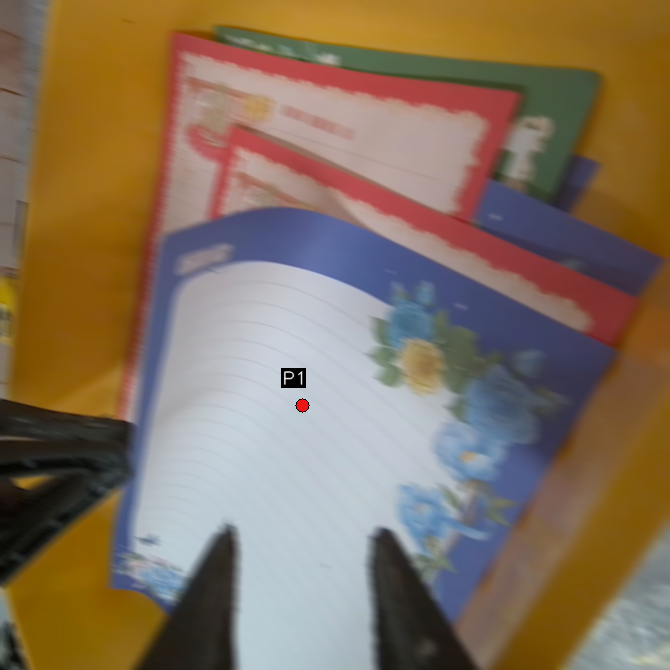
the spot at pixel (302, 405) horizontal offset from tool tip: 0.3 centimeters left
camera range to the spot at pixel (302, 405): 16.8 centimeters
